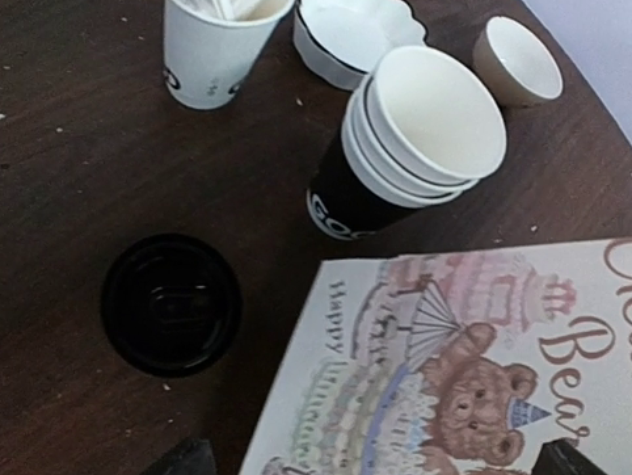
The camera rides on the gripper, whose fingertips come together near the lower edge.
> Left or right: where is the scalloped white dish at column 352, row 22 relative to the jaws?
left
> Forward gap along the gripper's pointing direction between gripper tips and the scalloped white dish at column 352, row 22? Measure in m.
roughly 0.409 m
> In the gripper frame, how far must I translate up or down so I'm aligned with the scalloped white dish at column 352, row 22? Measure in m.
up: 0.119 m
